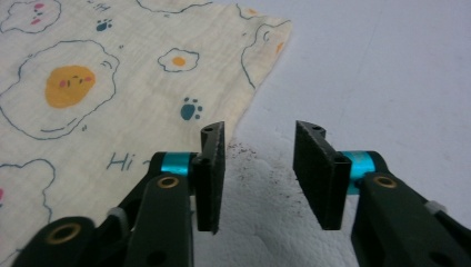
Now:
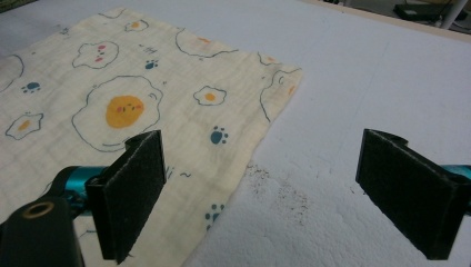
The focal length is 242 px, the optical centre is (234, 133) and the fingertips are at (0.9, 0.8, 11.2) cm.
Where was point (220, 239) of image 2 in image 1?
[197, 244]
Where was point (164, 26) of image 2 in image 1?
out of view
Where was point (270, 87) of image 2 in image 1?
[253, 45]
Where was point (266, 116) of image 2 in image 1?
[249, 81]
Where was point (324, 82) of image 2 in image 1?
[319, 37]
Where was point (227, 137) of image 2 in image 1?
[201, 110]
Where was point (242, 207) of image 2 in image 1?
[225, 199]
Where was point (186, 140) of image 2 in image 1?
[149, 118]
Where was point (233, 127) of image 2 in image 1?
[209, 97]
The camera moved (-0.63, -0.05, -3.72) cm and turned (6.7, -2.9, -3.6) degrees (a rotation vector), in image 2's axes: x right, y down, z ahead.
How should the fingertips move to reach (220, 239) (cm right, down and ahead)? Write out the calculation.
Match in image 1: (197, 244)
Lens distortion: small
With the camera's turn undone = (197, 244) rotated by (-6.7, 2.9, 3.6) degrees = (199, 277)
Disparity in y = 277 - 239 = 38 px
Pixels from centre = 277 - 133 = 144 px
Depth = (focal length * move down - pixels from centre * move ahead) / disparity = (242 * (-0.05) - 144 * (-3.72)) / 38 = (-12.1 - (-535.68)) / 38 = 523.58 / 38 = 13.8 cm
Right of the camera = (x - centre x) * depth / focal length = (220 - 234) * 13.8 / 242 = -0.8 cm
Down from the camera = (y - centre y) * depth / focal length = (239 - 133) * 13.8 / 242 = 6.0 cm
Offset = (right, down, depth) - fingertips = (-0.8, 6.0, 13.8) - (0.9, 0.8, 11.2) = (-1.7, 5.2, 2.6) cm
Between the fingers? no
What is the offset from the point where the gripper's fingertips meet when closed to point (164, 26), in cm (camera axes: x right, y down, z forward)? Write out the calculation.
Match in image 1: out of view, so can't triangulate
Depth ~ 31.0 cm
Right of the camera ~ -9.0 cm
Down from the camera ~ -13.9 cm
Offset = (right, down, depth) - fingertips = (-9.0, -13.9, 31.0) - (0.9, 0.8, 11.2) = (-9.9, -14.7, 19.8) cm
Between the fingers? no
